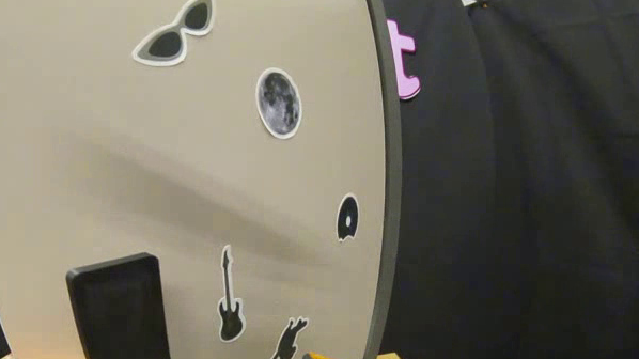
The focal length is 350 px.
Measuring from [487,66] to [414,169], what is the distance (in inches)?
18.76

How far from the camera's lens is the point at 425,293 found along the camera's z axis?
3.357 ft

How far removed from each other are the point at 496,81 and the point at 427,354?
1.029 metres

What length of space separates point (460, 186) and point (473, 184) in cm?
4.8

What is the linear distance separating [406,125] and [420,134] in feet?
0.164

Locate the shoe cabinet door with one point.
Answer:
(127,141)

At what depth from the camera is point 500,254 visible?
99.0 cm

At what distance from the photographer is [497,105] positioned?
98.4cm

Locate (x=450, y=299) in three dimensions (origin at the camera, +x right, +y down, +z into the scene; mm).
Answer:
(446, 415, 1018)

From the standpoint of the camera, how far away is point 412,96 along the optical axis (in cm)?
101.3

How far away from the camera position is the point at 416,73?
1.005 m

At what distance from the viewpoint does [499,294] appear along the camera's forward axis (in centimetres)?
98.6

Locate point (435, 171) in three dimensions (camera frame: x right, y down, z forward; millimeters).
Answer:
(351, -34, 1014)

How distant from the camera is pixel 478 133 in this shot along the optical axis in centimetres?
99.7

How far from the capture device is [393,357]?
0.858 meters
